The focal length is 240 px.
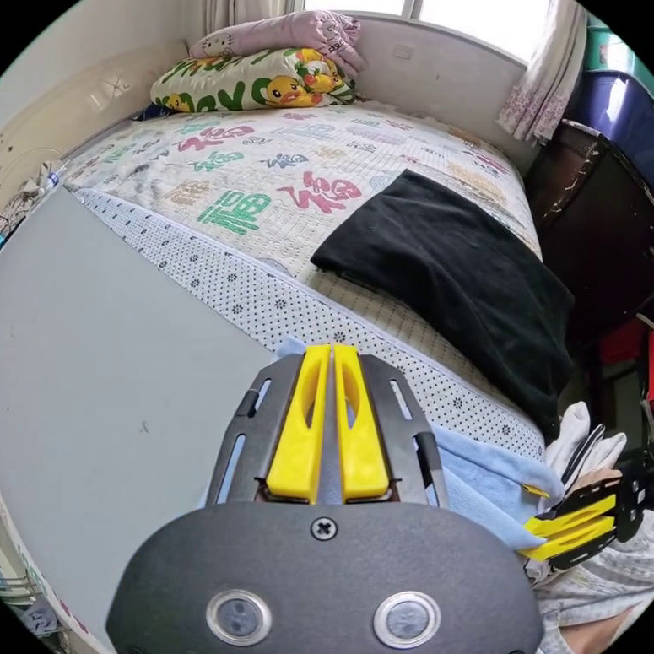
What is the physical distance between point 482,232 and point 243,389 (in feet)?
1.67

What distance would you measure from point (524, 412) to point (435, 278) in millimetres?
242

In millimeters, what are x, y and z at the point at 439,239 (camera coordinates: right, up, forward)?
(195, 155, 373)

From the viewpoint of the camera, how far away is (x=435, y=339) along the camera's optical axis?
30.8cm

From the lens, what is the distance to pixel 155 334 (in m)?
0.25

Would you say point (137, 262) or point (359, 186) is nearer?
point (137, 262)

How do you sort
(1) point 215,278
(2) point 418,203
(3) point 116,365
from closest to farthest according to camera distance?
1. (3) point 116,365
2. (1) point 215,278
3. (2) point 418,203

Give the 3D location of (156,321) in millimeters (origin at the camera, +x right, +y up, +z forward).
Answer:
(-218, 11, 258)

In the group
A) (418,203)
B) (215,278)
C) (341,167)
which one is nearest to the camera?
(215,278)

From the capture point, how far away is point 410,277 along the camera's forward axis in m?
0.30

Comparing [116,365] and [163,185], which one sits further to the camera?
[163,185]

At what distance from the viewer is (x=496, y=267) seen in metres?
0.36

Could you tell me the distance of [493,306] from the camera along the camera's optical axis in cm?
32.3

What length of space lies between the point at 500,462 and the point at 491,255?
14.18 inches

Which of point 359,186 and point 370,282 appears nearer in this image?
point 370,282

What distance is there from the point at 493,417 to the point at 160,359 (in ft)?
1.37

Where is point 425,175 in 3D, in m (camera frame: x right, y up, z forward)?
(0.277, 0.435, 0.564)

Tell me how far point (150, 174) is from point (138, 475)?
0.76 meters

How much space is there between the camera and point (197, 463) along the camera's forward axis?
18.3 centimetres

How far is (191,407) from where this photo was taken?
21.0cm

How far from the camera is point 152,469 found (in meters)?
0.17

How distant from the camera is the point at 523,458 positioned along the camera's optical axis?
199 millimetres

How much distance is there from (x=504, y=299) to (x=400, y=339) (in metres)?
0.22
